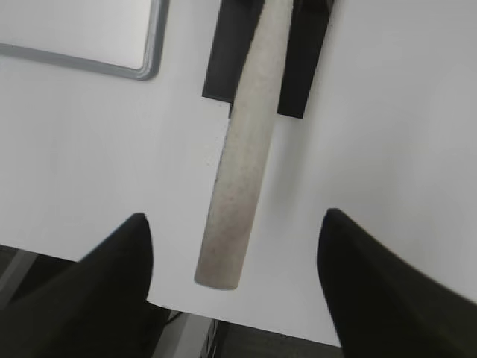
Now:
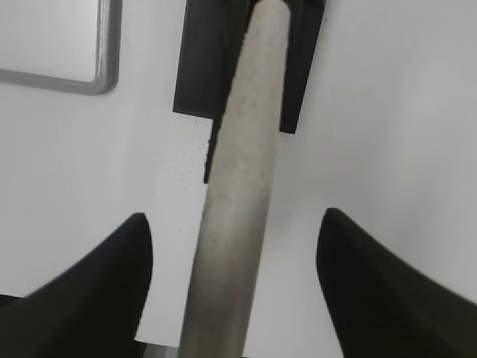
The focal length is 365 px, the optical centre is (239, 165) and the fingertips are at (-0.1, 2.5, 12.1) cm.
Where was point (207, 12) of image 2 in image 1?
[235, 13]
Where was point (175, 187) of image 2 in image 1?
[198, 164]
